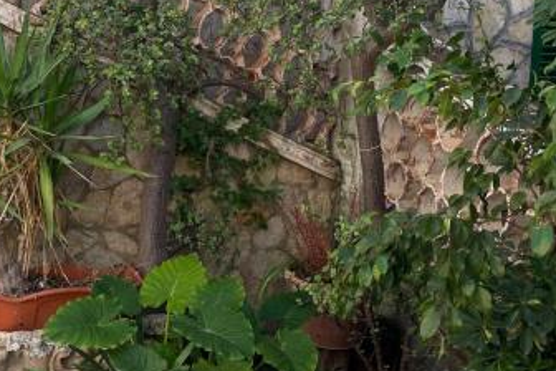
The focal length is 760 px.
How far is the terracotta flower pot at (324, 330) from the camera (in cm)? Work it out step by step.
Edge pixels: (304, 330), (349, 330)
True span ≈ 21.2 cm
Span in pixels = 349 − 304 = 45 px
Distance = focal length × true span / span in pixels = 760 × 21.2 / 45 = 358.0 cm
